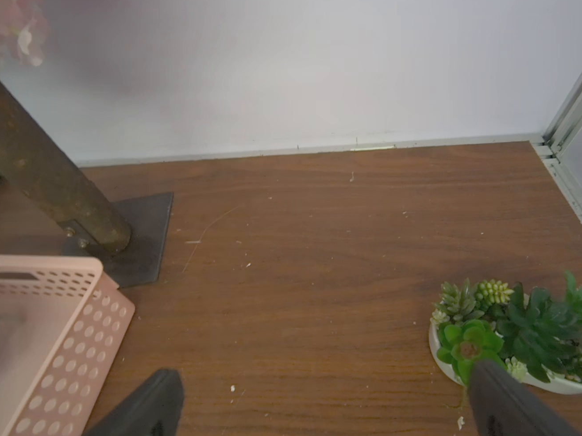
which direction does the white pot near column 560, row 385 need to be dragged to reach the succulent near column 471, row 343, right or left? Left.
In which vertical direction, as seen in the image, should the gripper move to get closer to the white pot near column 560, row 385? Down.
